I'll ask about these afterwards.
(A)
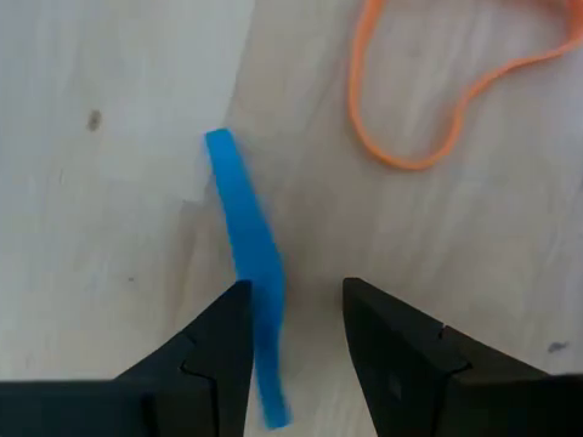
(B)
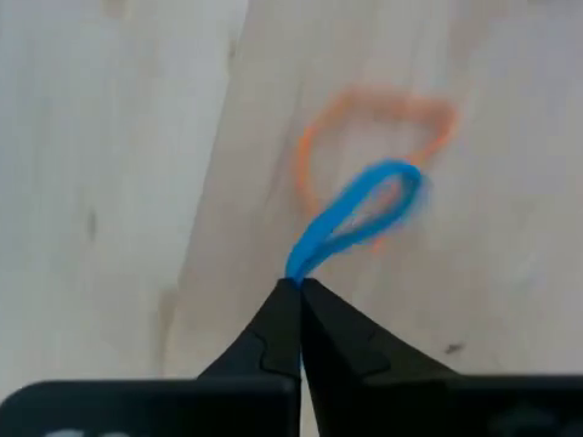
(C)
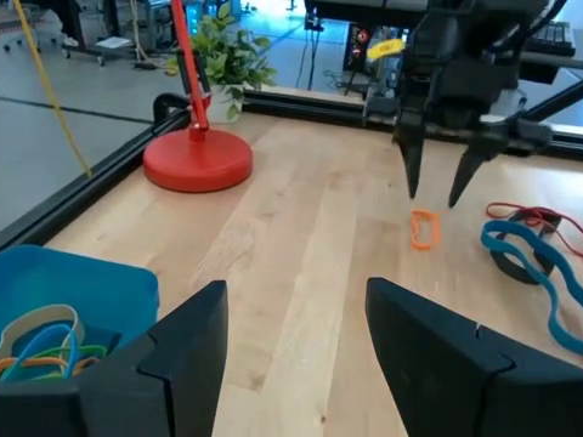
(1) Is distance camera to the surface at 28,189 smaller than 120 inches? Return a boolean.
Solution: true
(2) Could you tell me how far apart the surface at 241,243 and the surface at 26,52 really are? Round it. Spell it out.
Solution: one hundred ninety-seven inches
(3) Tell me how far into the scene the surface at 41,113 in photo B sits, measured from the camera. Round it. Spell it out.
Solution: six inches
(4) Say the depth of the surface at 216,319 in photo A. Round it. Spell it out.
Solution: three inches
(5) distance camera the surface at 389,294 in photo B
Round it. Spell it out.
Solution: six inches
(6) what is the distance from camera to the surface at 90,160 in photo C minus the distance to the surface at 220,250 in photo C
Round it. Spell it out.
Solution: seventy-four inches
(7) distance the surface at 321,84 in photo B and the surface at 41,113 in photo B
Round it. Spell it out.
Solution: four inches
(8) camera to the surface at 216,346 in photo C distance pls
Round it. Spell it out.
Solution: three inches
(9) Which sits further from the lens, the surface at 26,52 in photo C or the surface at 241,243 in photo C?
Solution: the surface at 26,52 in photo C
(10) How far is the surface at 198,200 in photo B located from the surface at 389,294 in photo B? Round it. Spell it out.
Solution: three inches
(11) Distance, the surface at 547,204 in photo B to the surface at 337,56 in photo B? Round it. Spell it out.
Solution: four inches
